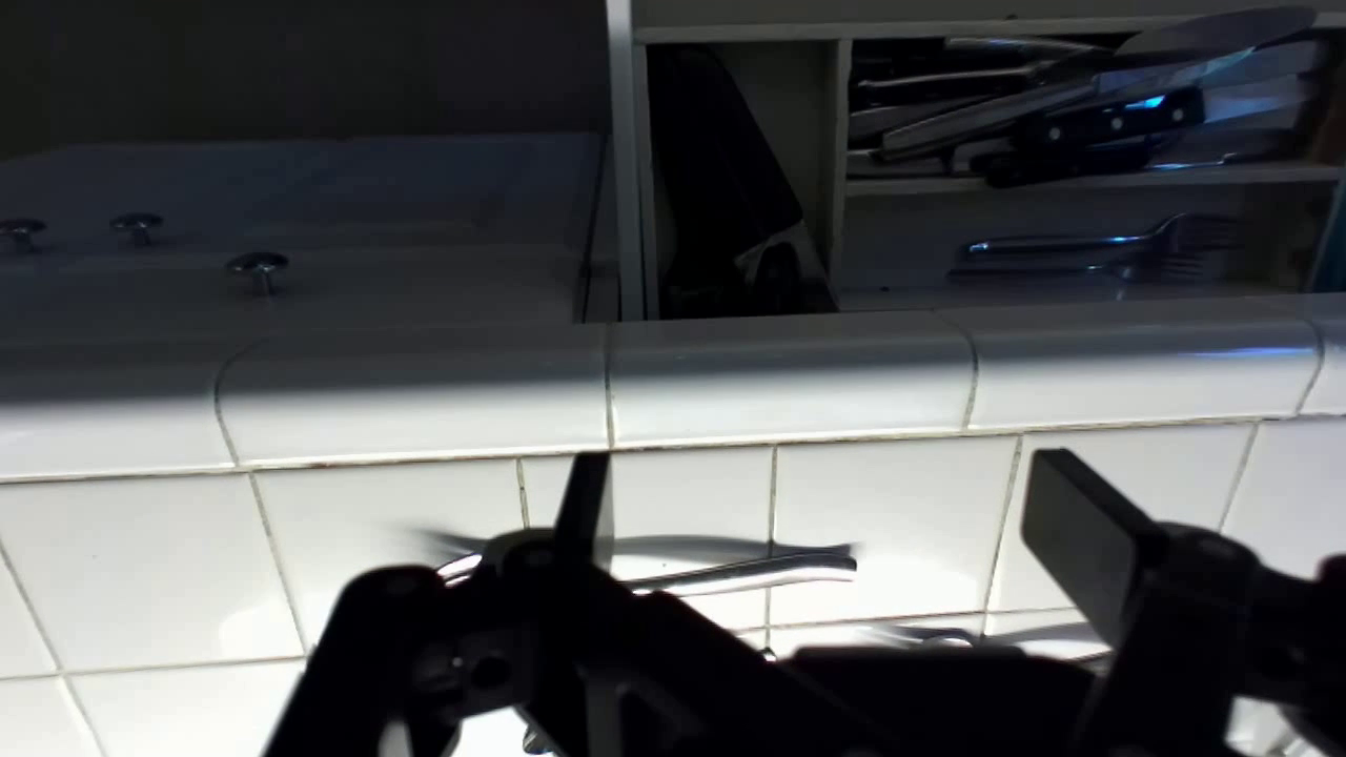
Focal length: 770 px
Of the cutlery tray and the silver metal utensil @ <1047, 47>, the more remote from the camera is the cutlery tray.
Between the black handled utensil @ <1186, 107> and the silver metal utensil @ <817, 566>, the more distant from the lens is the black handled utensil.
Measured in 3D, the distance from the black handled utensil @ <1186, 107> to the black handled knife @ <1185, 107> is 0.1 cm.
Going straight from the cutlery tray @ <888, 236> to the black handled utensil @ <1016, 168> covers 8.0 cm.
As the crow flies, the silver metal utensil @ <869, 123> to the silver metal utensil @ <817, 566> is 24.2 cm.
